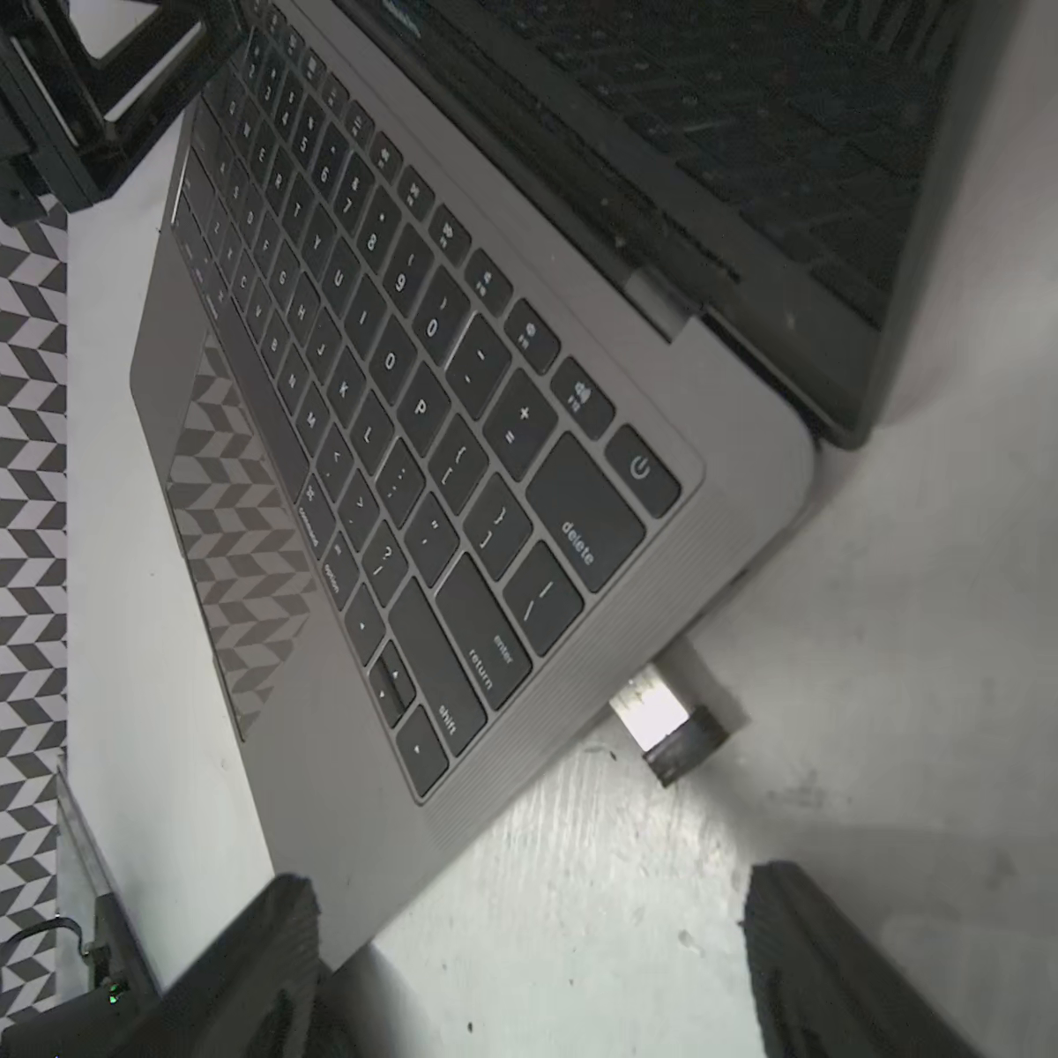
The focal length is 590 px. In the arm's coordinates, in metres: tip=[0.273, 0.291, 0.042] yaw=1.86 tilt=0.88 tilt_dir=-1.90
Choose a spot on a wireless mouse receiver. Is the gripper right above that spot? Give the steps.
Wireless mouse receiver: pixel (674, 718)
Where the gripper would land: (590, 815)
Gap right in the image ≈ 0.019 m
Gap up in the image ≈ 0.022 m
Image right, in the arm's axes = (cos(yaw), sin(yaw)) = (cos(1.86), sin(1.86)) = (-0.285, 0.958)
Image up, in the arm's axes = (-sin(yaw), cos(yaw)) = (-0.958, -0.285)
Move = gap right × image right + gap up × image up = 0.019 × (-0.285, 0.958) + 0.022 × (-0.958, -0.285) = (-0.026, 0.012) m
Goal = tip + move = (0.273, 0.291) + (-0.026, 0.012) = (0.247, 0.303) m
Length of the move = √((-0.026)² + 0.012²) = 0.029 m
Lined up (within 0.02 m)? 0.029 ≥ 0.02, so no
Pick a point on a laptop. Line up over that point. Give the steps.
Laptop: pixel (742, 476)
Where the gripper would land: (590, 815)
Gap right in the image ≈ 0.033 m
Gap up in the image ≈ 0.061 m
Image right, in the arm's axes = (cos(yaw), sin(yaw)) = (cos(1.86), sin(1.86)) = (-0.285, 0.958)
Image up, in the arm's axes = (-sin(yaw), cos(yaw)) = (-0.958, -0.285)
Move = gap right × image right + gap up × image up = 0.033 × (-0.285, 0.958) + 0.061 × (-0.958, -0.285) = (-0.068, 0.014) m
Goal = tip + move = (0.273, 0.291) + (-0.068, 0.014) = (0.205, 0.305) m
Length of the move = √((-0.068)² + 0.014²) = 0.069 m
Lined up already (within 0.02 m)? 0.069 ≥ 0.02, so no
